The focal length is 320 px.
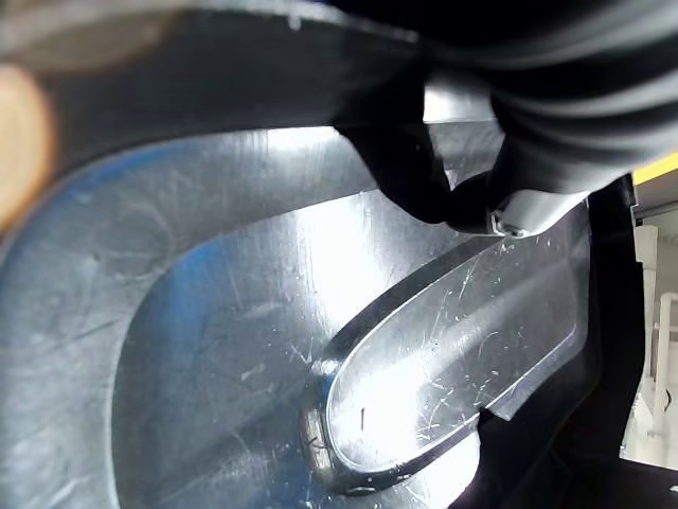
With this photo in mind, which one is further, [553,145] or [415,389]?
[415,389]

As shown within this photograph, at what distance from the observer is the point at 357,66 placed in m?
0.079

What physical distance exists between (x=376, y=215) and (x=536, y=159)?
0.050m

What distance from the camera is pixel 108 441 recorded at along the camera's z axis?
0.069 meters

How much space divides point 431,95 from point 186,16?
66 millimetres

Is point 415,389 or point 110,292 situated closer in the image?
point 110,292

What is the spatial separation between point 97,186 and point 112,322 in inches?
1.18

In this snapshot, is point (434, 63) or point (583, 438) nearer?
point (434, 63)

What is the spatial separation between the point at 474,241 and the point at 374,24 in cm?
9.4

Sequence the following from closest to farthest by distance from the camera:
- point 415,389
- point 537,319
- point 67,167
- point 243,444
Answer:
point 67,167 → point 243,444 → point 415,389 → point 537,319

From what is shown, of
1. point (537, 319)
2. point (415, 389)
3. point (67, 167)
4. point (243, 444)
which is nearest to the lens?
point (67, 167)

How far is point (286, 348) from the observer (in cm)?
9.6

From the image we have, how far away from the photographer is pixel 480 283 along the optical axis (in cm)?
14.4

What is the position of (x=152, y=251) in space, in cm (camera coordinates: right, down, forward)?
(-4.7, -0.3, 7.5)

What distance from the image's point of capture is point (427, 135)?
11.3 cm

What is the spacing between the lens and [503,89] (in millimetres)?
62

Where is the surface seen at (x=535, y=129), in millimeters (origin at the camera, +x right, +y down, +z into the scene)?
(38, -27, 66)

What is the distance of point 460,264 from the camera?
0.134m

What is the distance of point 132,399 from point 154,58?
0.240 ft

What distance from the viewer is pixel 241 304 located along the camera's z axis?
87mm

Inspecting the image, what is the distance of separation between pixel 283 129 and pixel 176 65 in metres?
0.028

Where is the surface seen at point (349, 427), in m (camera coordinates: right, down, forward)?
(0.000, 0.055, 0.105)

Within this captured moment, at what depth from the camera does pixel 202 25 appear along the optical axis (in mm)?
62
